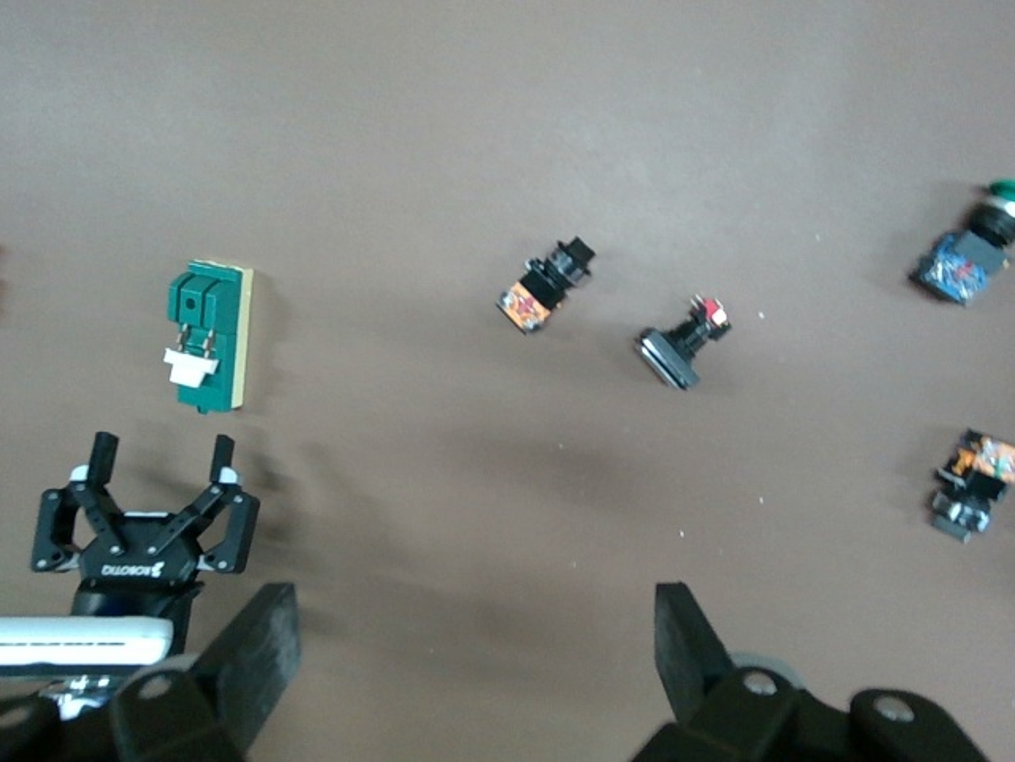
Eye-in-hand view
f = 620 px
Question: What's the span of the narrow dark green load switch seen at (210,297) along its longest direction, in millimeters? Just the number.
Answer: 124

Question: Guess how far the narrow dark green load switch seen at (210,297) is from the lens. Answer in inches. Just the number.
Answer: 18.5

